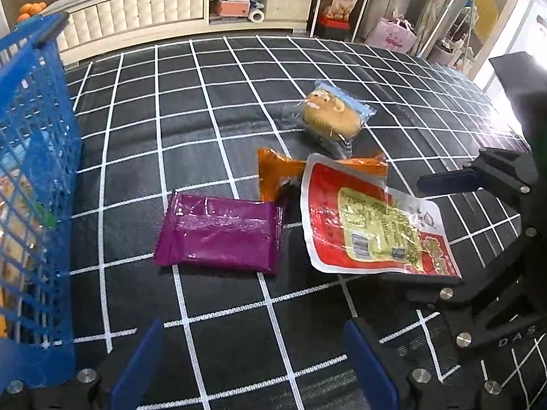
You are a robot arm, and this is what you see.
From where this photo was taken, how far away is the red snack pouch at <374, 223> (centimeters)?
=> 17.5 centimeters
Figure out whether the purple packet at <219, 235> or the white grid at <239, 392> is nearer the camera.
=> the white grid
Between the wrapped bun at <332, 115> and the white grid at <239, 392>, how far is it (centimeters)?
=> 22.4 centimeters
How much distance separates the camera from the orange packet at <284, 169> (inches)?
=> 6.9 inches
